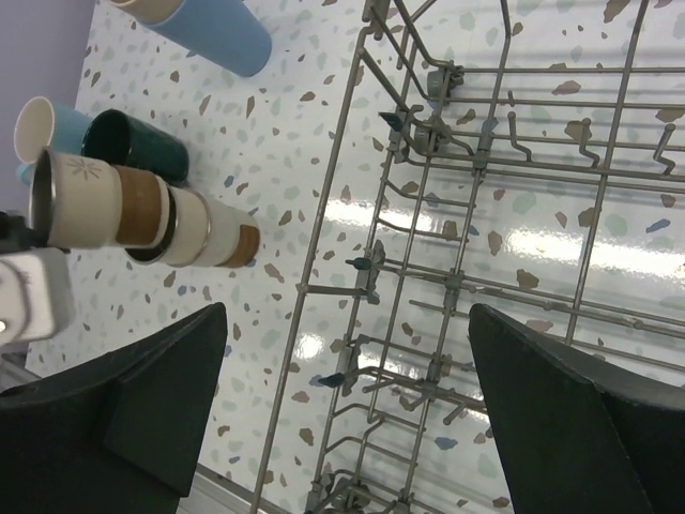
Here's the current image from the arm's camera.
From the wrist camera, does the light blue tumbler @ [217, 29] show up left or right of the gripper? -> left
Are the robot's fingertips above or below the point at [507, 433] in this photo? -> above
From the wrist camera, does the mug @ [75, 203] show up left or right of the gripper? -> left
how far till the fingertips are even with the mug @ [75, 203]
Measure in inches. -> 5.3 inches
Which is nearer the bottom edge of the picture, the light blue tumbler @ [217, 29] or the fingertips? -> the fingertips
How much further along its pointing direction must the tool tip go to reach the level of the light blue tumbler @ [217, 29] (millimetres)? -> 356 millimetres
